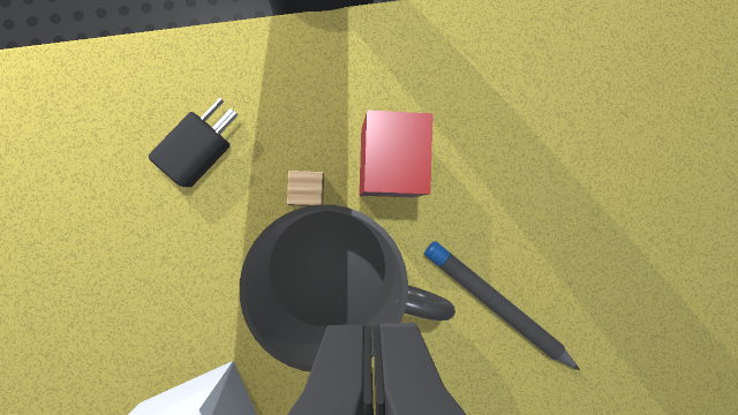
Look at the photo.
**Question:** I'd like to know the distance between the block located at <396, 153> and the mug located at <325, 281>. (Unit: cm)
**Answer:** 11cm

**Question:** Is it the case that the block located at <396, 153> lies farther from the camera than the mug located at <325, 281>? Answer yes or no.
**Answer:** no

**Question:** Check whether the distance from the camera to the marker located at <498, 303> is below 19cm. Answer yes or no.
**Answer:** no

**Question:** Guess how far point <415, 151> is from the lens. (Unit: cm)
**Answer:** 26cm

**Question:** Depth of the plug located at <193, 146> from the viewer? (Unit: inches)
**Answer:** 11in

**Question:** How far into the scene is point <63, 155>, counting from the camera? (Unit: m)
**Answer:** 0.30m

